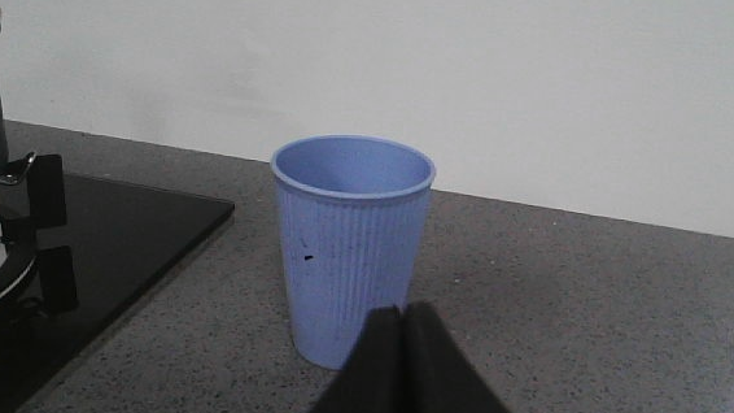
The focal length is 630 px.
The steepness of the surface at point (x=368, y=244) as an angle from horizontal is 83°.
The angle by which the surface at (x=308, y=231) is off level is 82°.
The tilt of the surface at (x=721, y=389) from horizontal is 0°.
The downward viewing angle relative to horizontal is 26°.
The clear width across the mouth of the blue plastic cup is 79 mm.
